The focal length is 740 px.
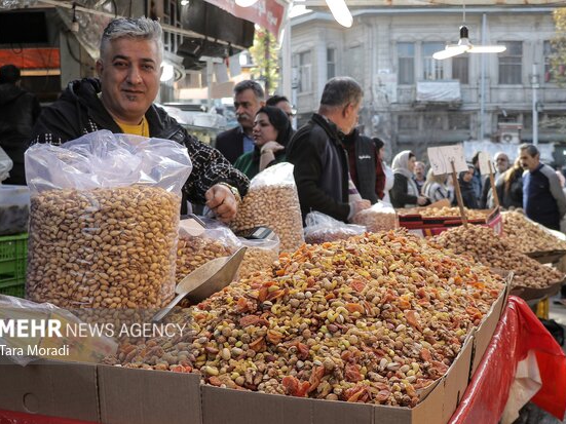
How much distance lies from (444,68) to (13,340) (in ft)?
104

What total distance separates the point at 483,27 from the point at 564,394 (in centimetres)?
2908

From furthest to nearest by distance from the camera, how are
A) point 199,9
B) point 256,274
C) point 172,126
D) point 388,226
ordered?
1. point 199,9
2. point 388,226
3. point 172,126
4. point 256,274

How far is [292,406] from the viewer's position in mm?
1464

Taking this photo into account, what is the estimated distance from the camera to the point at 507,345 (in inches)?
110

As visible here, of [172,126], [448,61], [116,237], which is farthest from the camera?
[448,61]

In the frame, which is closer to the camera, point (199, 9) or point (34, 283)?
point (34, 283)

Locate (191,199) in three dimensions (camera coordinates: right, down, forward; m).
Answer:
(-0.34, -0.05, 2.75)

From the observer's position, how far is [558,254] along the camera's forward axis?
5498 millimetres

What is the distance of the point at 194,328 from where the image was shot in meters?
1.84

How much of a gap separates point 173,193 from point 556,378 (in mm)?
2211

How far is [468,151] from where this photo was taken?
29.8 metres

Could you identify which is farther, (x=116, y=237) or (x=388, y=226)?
(x=388, y=226)

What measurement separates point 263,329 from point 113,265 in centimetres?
40

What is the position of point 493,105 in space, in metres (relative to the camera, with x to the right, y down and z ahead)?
(8.84, -4.48, 31.05)

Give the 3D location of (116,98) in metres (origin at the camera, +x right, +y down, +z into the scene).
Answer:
(-0.54, -0.37, 2.40)

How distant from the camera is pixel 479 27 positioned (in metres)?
30.7

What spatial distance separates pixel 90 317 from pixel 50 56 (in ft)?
20.4

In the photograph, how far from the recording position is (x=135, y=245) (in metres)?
1.82

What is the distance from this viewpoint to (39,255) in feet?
6.06

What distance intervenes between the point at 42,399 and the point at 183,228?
0.78 metres

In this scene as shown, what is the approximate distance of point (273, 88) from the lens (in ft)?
76.4

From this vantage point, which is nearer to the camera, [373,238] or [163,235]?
[163,235]
